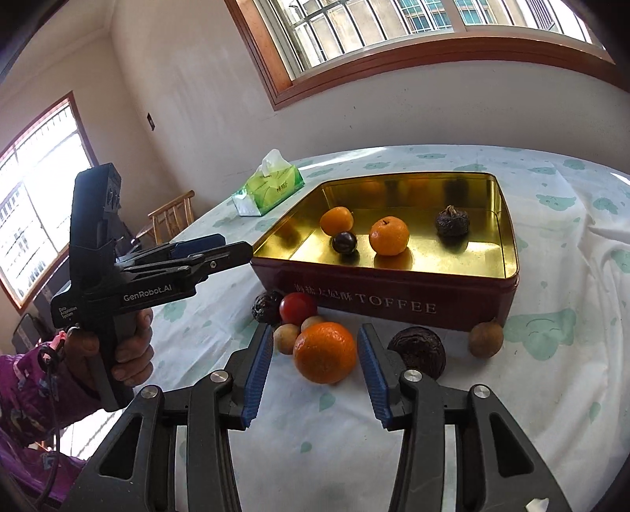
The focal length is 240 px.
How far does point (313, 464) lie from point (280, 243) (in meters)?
0.225

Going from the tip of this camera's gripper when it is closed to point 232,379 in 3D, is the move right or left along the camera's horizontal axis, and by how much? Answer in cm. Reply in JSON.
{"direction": "left", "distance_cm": 3.0}

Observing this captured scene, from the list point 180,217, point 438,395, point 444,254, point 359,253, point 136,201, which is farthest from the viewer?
point 136,201

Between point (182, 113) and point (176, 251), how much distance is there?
1.726 metres

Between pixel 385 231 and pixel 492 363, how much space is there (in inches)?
5.84

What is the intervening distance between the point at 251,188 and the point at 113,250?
337 mm

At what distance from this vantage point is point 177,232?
126.1cm

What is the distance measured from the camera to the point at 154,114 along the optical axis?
5.169 feet

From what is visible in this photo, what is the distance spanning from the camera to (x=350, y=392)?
14.2 cm

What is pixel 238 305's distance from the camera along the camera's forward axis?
10.19 inches

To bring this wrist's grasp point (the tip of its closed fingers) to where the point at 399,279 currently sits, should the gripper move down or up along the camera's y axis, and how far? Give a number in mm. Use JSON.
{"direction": "up", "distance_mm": 30}

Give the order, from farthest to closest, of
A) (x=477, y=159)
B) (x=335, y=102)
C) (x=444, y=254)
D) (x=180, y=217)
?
(x=180, y=217) > (x=335, y=102) > (x=477, y=159) > (x=444, y=254)

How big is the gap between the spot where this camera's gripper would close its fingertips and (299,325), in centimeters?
6.1

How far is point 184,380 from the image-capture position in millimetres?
194

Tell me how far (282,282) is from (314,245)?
94 millimetres

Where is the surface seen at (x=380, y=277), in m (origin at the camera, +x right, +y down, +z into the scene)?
(0.044, 0.006, 0.153)

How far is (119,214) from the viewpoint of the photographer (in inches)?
79.14

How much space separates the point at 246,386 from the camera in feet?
0.243

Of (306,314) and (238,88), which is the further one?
(238,88)

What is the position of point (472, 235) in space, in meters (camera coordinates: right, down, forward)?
(0.165, -0.034, 0.212)

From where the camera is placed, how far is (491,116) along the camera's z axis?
0.397 metres

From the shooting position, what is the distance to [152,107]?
1.515 meters

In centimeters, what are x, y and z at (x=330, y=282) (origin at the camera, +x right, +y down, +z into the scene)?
(1.3, 1.0, 18.3)

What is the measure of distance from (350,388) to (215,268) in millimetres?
127

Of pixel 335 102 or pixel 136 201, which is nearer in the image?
pixel 335 102

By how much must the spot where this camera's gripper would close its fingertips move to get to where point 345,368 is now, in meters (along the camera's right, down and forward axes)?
(0.019, 0.025, 0.010)

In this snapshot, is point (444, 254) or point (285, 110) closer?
point (444, 254)
